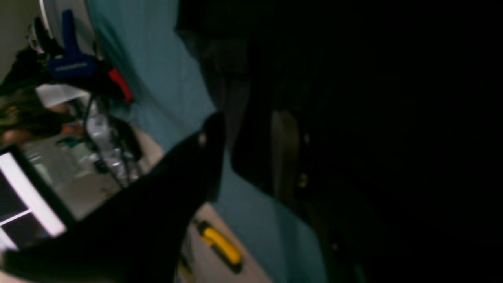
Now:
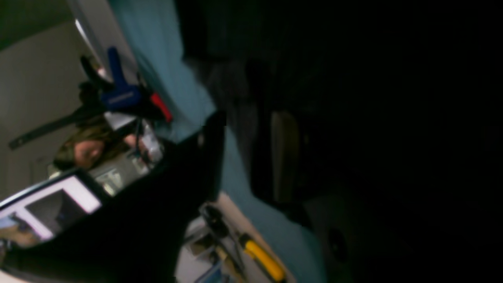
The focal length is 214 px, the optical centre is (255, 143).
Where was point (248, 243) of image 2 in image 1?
[207, 230]
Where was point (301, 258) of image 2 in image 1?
[265, 237]
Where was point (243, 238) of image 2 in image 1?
[202, 226]
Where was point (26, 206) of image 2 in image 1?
out of view
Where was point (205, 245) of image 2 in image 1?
hidden
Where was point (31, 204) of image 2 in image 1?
out of view
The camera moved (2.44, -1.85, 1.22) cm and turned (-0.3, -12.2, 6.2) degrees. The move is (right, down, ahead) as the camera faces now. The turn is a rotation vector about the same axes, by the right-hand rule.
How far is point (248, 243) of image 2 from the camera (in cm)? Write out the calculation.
Same point in image 1: (207, 230)
Lens distortion: small
Corrected for the turn = (207, 230) rotated by (0.3, 12.2, -6.2) degrees = (263, 229)
Shift in x = 263 − 248 = 15 px
Pixels from centre = 263 − 255 = 8 px
Depth = (focal length × move right − pixels from centre × move ahead) / shift = (214 × 2.44 − 8 × 1.22) / 15 = (522.16 − 9.76) / 15 = 512.4 / 15 = 34.2 cm
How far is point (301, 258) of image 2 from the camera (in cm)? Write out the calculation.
Same point in image 1: (265, 237)
Lens distortion: small
Corrected for the turn = (265, 237) rotated by (0.3, 12.2, -6.2) degrees = (322, 235)
Shift in y = 235 − 258 = -23 px
Pixels from centre = 235 − 143 = 92 px
Depth = (focal length × move down − pixels from centre × move ahead) / shift = (214 × (-1.85) − 92 × 1.22) / (-23) = (-395.9 − 112.24) / (-23) = -508.14 / (-23) = 22.1 cm
